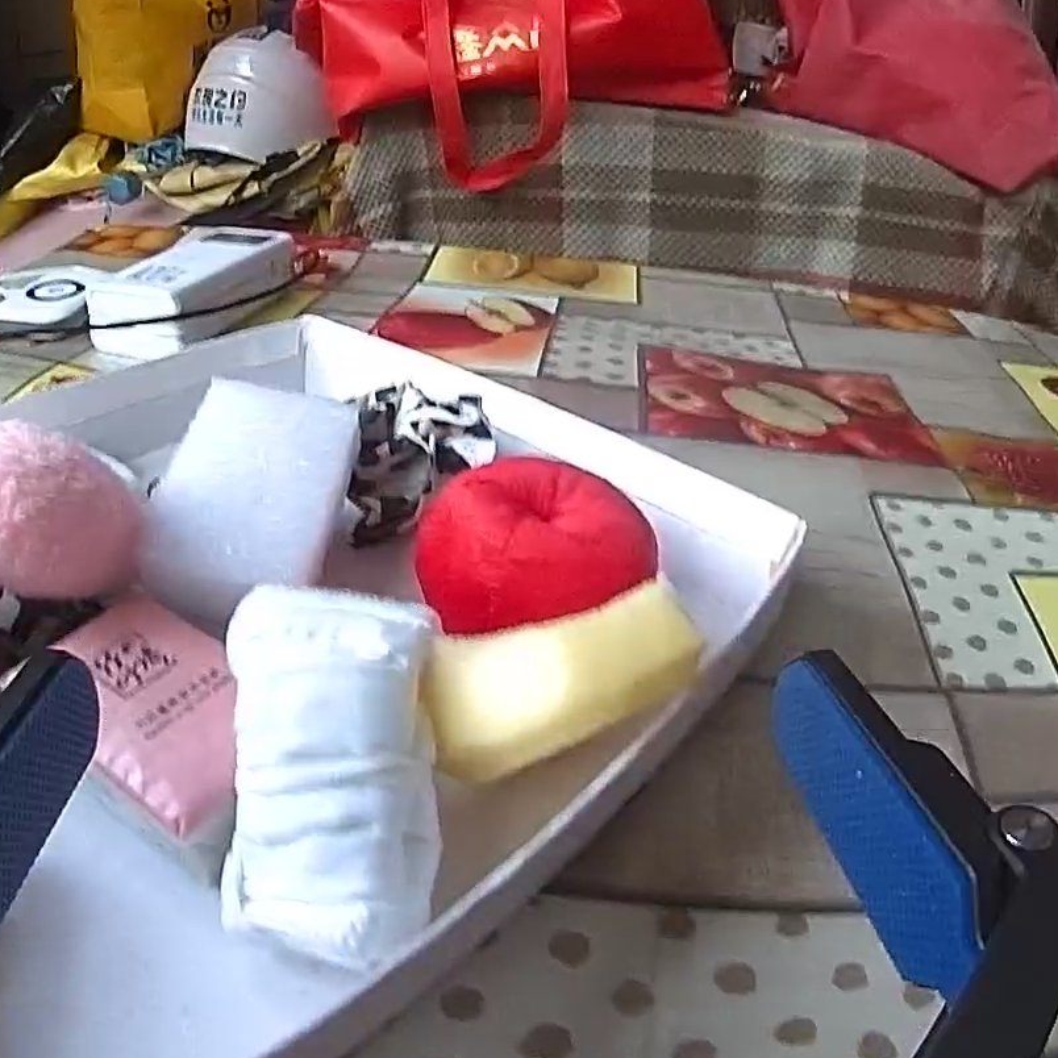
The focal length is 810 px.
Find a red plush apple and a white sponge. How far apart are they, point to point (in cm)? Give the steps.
Red plush apple: pixel (527, 541), depth ≈ 21.0 cm
White sponge: pixel (242, 512), depth ≈ 22.7 cm
Difference in the image plane ≈ 7.9 cm
Depth difference = 22.7 - 21.0 = 1.7 cm
Total distance = √(difference in the image plane² + depth difference²) = √(7.9² + 1.7²) = 8.1 cm
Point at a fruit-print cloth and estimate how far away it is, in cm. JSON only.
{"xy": [680, 1034], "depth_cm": 12.6}
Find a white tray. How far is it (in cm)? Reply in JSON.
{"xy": [125, 1034], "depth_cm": 11.8}
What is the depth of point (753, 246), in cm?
68.6
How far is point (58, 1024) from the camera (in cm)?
11.7
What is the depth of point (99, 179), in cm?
87.1
